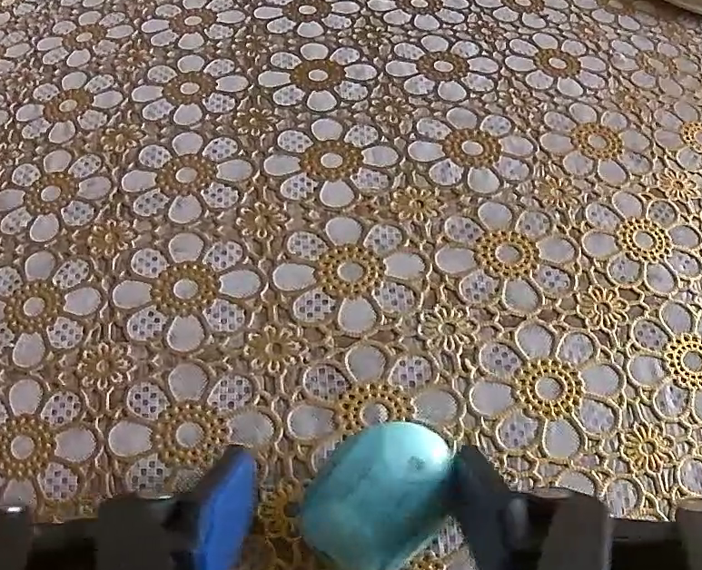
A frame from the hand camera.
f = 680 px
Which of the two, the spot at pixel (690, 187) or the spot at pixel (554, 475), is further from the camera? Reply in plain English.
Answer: Comparing the spot at pixel (554, 475) and the spot at pixel (690, 187), the more distant object is the spot at pixel (690, 187).
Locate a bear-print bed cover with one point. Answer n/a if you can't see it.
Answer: n/a
